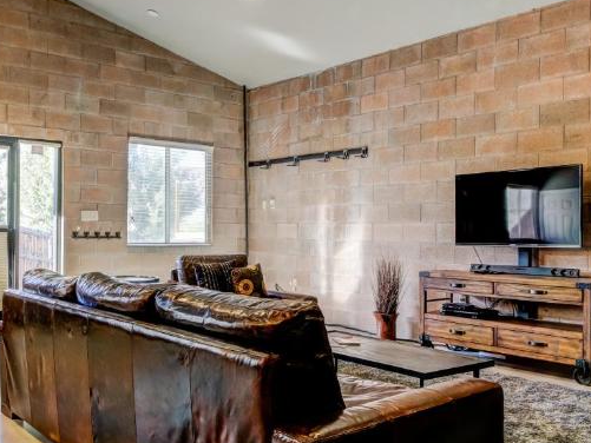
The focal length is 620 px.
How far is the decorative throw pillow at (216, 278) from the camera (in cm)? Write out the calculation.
Endpoints: (194, 270), (233, 270)
True size ≈ 34.3 cm
Apparent size = 233 - 194 = 39 px
Depth = focal length · true size / apparent size = 620 · 34.3 / 39 = 545.3 cm
